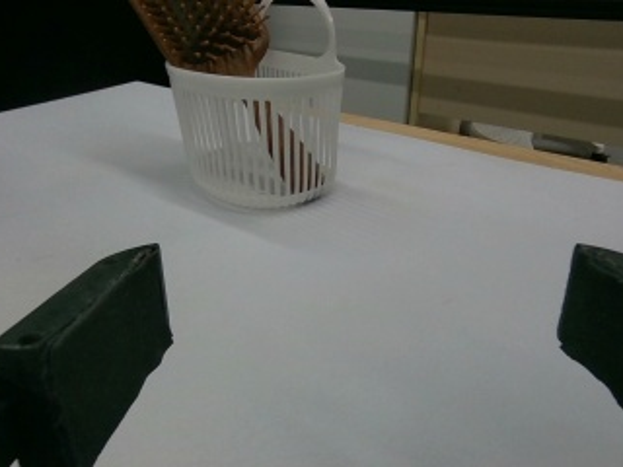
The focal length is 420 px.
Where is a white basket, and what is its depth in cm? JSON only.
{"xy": [257, 121], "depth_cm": 27.4}
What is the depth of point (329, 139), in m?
0.307
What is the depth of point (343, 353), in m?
0.202
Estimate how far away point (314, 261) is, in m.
0.265
